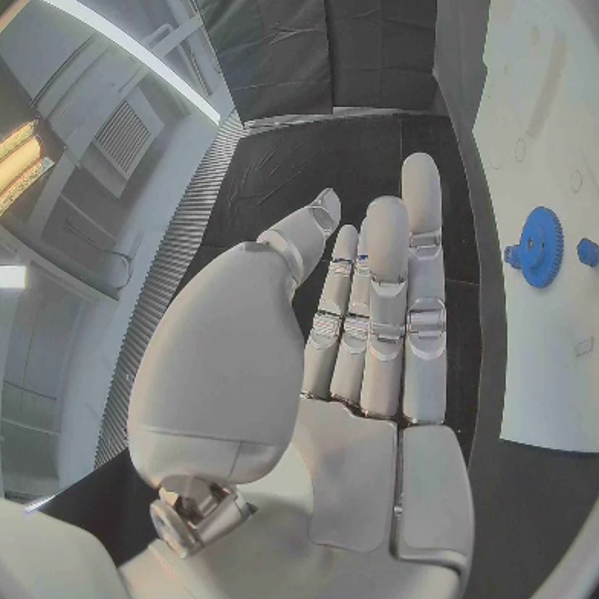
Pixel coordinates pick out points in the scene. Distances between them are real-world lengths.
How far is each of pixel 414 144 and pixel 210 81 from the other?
8.478 ft

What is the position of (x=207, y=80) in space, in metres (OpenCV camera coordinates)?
(-1.153, -2.206, 1.876)

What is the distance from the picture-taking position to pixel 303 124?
1081 mm

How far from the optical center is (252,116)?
1.144 meters

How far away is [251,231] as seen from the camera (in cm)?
90.9

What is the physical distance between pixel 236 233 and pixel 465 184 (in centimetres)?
106.9

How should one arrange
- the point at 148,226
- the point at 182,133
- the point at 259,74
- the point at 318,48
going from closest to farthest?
the point at 318,48, the point at 259,74, the point at 148,226, the point at 182,133

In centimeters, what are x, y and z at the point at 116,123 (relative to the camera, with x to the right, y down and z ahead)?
(-143.5, -108.8, 99.9)

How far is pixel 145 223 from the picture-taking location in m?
1.188

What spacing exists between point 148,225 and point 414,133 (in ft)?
5.582

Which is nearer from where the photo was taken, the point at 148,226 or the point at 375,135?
the point at 375,135

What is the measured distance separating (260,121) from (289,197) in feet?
2.233

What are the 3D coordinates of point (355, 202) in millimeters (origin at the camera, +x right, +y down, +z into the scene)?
(236, -321, 814)

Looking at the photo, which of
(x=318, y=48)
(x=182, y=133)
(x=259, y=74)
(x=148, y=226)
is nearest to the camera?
(x=318, y=48)

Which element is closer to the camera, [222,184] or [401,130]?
[401,130]

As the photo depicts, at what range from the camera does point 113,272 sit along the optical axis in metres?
1.108

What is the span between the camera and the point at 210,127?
1.422 meters

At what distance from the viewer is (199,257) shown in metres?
0.953

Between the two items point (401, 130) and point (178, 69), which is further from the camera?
point (178, 69)

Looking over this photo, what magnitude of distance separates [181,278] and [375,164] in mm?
1042

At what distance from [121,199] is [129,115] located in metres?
0.584

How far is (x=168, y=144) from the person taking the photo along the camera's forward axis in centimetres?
146.9

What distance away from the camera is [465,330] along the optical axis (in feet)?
1.877
